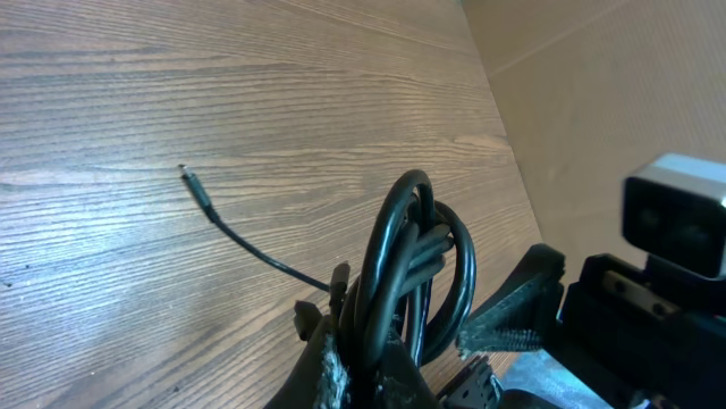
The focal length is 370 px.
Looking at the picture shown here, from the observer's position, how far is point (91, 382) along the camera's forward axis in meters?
0.274

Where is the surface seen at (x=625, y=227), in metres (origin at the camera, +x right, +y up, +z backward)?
(0.129, -0.011, -0.180)

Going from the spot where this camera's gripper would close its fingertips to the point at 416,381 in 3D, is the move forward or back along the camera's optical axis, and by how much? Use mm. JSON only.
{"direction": "back", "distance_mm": 32}

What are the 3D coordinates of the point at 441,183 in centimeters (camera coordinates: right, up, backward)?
(13.8, 3.8, -65.6)

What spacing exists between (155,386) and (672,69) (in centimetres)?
91.8

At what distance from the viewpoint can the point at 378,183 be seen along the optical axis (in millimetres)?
544

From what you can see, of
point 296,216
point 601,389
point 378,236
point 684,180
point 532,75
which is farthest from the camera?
point 532,75

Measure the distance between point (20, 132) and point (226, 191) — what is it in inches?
6.46

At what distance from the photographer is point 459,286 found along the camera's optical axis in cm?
12.3

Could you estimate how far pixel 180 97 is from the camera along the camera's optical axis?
0.376 metres

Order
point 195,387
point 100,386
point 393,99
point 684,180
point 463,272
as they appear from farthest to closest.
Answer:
1. point 393,99
2. point 195,387
3. point 100,386
4. point 684,180
5. point 463,272

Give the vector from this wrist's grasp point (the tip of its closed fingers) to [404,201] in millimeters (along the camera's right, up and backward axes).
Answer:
(12, 35, -7)

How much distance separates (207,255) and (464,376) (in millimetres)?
410

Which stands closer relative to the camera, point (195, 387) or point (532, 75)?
point (195, 387)

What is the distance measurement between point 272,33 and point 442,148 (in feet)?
1.173

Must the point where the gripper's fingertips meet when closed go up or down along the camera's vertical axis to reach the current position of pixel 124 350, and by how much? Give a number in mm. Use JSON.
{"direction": "down", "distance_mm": 83}

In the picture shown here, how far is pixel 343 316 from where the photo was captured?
89mm

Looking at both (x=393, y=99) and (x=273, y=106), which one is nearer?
(x=273, y=106)

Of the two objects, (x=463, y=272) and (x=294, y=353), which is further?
(x=294, y=353)

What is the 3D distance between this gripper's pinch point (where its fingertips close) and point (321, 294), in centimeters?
34.5

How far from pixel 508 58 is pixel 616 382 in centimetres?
83.8

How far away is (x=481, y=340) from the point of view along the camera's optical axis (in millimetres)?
197

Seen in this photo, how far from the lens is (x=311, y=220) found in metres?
0.447

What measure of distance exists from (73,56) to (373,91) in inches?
15.31

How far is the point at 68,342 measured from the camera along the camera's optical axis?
0.271 m

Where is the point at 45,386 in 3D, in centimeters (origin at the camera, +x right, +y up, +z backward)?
(-22.4, -12.8, -25.8)

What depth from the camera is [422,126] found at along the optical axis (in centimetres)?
66.3
